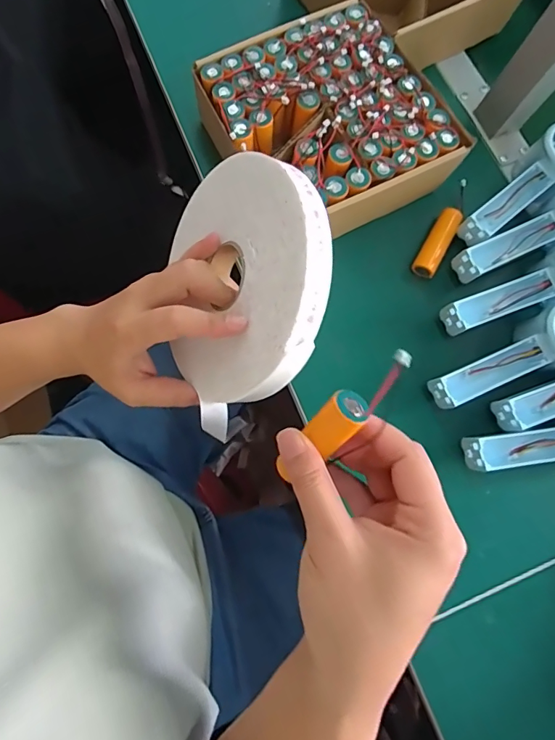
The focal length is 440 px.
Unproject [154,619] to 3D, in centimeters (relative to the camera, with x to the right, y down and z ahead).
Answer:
(-9.4, 18.4, 35.0)

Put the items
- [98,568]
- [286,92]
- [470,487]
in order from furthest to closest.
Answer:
1. [470,487]
2. [286,92]
3. [98,568]

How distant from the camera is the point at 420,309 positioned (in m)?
0.443

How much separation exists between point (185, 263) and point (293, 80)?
228mm

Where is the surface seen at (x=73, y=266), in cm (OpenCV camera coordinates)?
(-30.3, -15.6, 61.8)

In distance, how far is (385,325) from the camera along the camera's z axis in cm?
44.9

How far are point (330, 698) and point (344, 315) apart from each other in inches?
12.31

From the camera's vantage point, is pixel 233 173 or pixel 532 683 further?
pixel 532 683

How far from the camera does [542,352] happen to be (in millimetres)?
393

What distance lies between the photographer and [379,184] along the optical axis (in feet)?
1.207

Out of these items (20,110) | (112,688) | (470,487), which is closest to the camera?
(112,688)

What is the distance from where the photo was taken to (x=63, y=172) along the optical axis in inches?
21.34

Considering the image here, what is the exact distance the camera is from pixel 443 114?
0.382 metres

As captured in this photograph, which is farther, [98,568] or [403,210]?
[403,210]

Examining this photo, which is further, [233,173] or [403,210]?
[403,210]

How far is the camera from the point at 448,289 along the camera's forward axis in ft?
1.430

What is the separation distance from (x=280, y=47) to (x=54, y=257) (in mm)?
411

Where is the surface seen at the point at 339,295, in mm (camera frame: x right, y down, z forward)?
(63, -80, 452)

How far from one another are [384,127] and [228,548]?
0.514 meters

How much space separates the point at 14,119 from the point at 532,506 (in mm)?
711

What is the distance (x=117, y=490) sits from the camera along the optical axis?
409 millimetres

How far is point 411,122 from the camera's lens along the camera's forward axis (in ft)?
1.232

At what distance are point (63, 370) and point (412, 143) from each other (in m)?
0.352
